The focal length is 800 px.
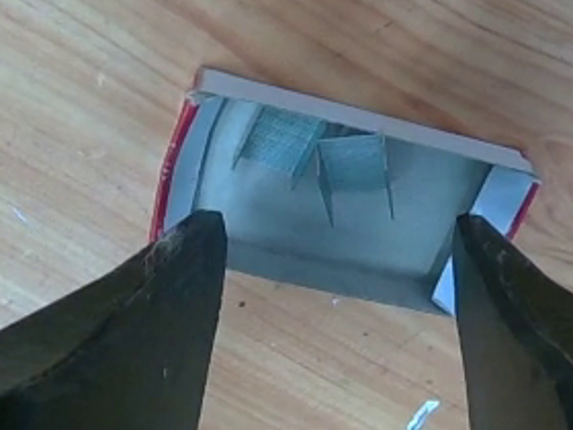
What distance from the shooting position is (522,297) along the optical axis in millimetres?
100

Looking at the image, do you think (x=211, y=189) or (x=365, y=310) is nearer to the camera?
(x=211, y=189)

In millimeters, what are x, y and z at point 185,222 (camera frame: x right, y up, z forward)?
(-17, -1, 143)

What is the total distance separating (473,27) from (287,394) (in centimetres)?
10.2

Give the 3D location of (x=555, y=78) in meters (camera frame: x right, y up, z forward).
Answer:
(0.051, 0.026, 0.146)

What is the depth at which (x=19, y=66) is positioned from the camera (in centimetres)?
14.9

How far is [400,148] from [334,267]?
0.032m

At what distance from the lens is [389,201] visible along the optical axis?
161mm

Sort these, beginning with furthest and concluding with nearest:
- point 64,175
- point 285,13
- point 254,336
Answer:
1. point 254,336
2. point 64,175
3. point 285,13

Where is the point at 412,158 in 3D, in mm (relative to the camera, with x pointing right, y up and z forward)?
(25, 11, 155)

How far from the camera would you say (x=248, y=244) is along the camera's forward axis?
0.553 feet

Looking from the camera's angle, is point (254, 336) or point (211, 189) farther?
point (254, 336)

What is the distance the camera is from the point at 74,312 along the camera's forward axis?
0.100 metres

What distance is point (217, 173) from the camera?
158mm

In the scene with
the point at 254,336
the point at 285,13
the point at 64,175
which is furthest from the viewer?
the point at 254,336

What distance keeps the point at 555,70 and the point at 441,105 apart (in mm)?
23

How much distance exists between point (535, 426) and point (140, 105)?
0.099 metres

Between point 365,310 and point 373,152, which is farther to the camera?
point 365,310

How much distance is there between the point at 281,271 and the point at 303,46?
0.050m

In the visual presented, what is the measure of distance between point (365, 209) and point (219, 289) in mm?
34

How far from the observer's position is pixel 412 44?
143 millimetres

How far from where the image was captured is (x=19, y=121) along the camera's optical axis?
0.513 feet

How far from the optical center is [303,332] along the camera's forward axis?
7.36 inches
